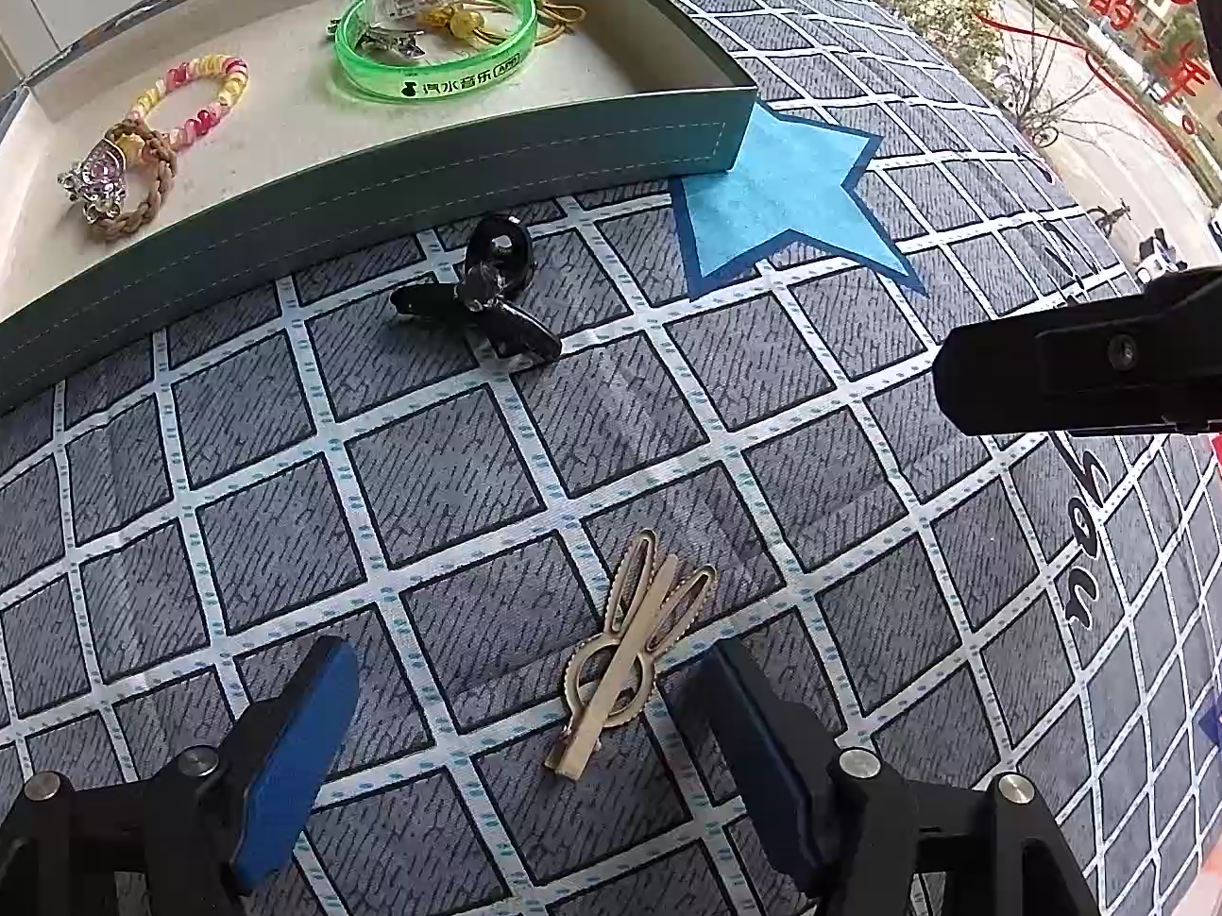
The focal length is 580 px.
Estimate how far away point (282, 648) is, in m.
0.12
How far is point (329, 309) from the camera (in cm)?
14.6
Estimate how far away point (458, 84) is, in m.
0.16
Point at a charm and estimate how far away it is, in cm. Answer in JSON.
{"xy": [651, 612], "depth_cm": 12.1}
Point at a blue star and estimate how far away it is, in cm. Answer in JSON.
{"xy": [787, 190], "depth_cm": 16.2}
